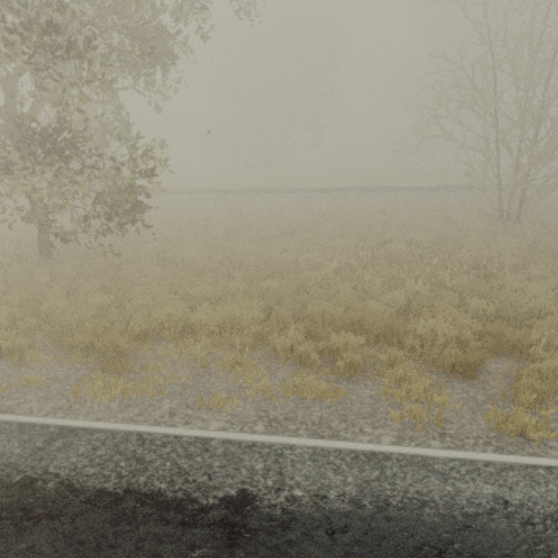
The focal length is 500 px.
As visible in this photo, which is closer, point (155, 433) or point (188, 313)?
point (155, 433)

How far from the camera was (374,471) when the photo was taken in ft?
16.3

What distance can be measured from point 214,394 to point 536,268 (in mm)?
9786

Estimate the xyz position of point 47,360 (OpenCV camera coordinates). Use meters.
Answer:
(-3.82, 1.32, 7.67)

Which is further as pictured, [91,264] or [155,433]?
[91,264]

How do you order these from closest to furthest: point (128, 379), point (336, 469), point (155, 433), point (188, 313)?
point (336, 469)
point (155, 433)
point (128, 379)
point (188, 313)

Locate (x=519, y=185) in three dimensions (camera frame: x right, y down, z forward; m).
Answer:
(8.33, -3.09, 20.37)

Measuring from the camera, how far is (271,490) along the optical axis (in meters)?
4.50

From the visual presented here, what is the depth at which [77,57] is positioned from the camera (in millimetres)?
8935

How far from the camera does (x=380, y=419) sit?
639 cm

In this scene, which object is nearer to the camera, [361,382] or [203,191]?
[361,382]

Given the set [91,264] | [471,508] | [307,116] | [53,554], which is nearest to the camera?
[53,554]

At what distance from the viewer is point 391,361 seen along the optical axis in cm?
792

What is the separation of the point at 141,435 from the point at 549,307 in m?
8.58

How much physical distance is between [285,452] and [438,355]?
4270 mm

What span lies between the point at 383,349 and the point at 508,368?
1.84 metres

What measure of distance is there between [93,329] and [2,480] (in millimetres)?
3542

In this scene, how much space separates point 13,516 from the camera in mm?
3790

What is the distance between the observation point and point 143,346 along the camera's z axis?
8394 mm
